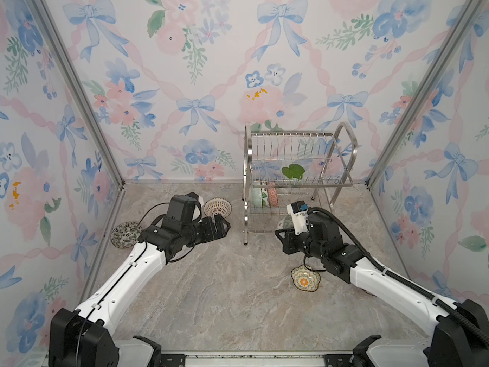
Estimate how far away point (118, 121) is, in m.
1.03
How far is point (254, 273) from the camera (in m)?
0.95
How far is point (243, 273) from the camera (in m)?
0.94
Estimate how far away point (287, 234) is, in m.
0.73
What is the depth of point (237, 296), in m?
0.89
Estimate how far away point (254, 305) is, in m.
0.87
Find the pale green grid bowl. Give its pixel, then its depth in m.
(255, 192), 1.018 m
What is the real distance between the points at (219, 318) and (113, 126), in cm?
82.8
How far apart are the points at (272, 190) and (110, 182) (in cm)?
74.5
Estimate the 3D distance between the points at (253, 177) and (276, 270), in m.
0.47
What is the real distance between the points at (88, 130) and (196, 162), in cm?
44.1
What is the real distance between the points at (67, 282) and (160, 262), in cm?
53.0
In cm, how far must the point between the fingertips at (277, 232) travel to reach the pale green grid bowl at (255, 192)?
23.2
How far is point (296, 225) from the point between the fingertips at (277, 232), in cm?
10.6
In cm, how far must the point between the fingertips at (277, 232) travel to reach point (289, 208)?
11.4
